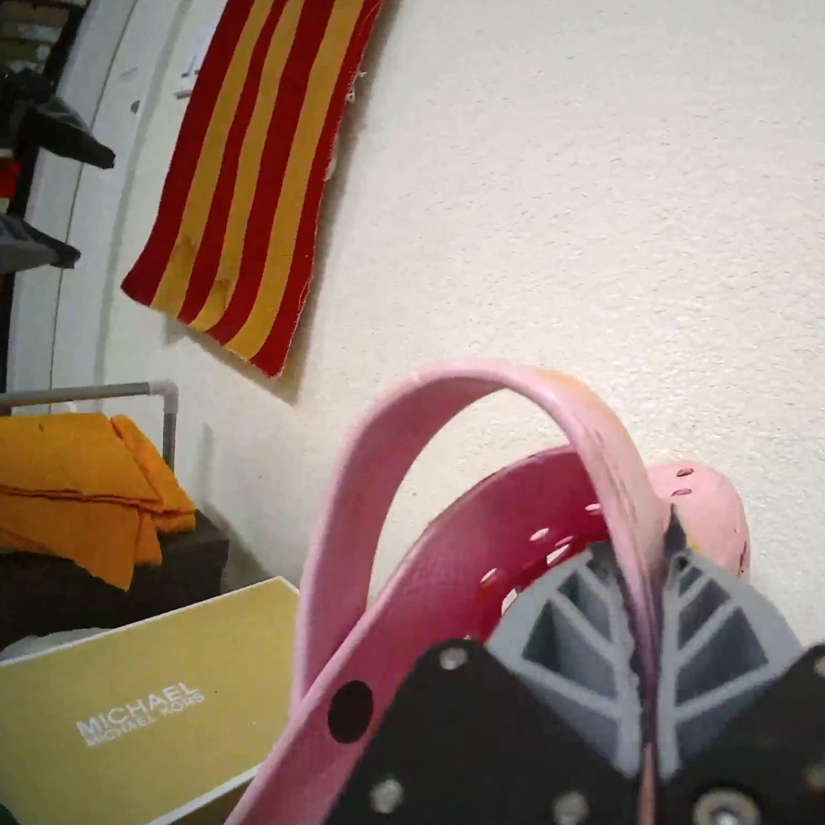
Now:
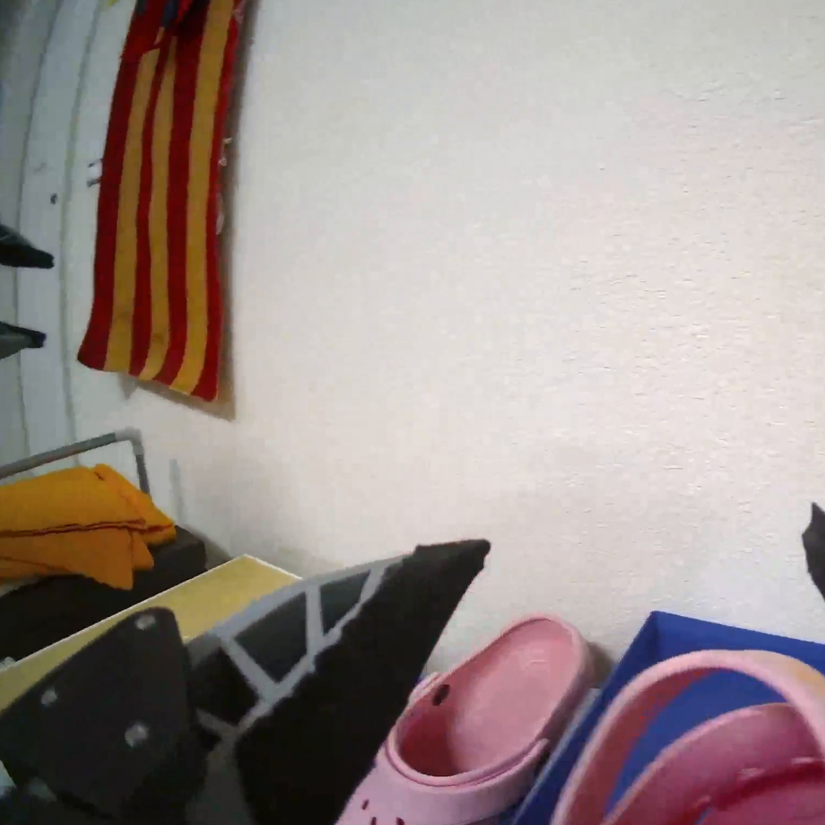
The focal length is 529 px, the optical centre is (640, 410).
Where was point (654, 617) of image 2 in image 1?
hidden
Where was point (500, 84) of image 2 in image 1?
[749, 72]
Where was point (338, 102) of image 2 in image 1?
[517, 54]
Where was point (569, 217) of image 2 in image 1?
[815, 255]
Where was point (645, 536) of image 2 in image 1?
hidden
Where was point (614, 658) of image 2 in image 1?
hidden
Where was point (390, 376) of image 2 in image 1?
[515, 400]
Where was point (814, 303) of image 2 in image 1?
out of view
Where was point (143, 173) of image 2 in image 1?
[246, 93]
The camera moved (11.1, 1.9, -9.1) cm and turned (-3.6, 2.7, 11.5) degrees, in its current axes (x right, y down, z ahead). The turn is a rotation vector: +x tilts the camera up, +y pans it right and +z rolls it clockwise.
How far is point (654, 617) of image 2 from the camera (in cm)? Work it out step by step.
Match in image 1: hidden, so can't triangulate
Depth ≈ 38.1 cm
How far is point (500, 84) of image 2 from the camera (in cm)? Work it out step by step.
Match in image 1: (749, 72)
Lens distortion: too large to triangulate
Depth ≈ 37.1 cm
